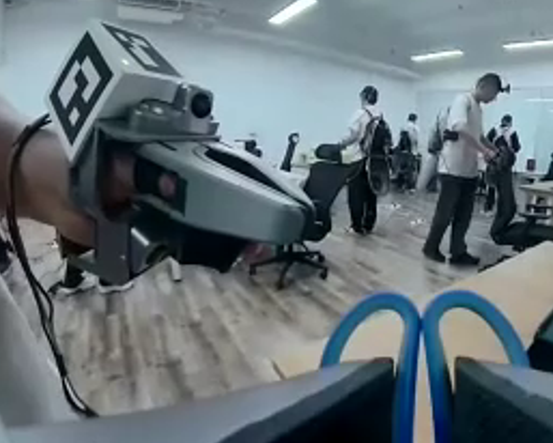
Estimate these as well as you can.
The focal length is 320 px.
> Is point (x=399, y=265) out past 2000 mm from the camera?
Yes
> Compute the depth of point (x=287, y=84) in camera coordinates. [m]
I'd estimate 5.616 m.
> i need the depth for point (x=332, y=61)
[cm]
Somewhere near 567.3 cm.
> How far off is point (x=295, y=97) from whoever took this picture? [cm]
Approximately 568.4 cm.
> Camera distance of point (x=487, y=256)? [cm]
Maybe 266.0 cm.
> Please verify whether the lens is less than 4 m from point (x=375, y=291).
Yes
